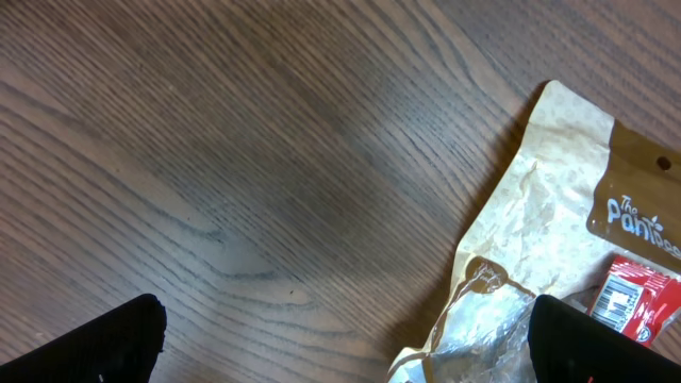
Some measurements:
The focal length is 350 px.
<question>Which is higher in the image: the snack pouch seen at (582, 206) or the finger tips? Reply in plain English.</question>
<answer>In the image, the snack pouch seen at (582, 206) appears higher than the finger tips.</answer>
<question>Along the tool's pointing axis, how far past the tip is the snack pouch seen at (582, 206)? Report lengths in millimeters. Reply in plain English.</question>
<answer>The fingertips would draw level with the snack pouch seen at (582, 206) after a forward move of 78 millimeters.</answer>
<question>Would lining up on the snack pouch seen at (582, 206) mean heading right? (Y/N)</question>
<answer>Y</answer>
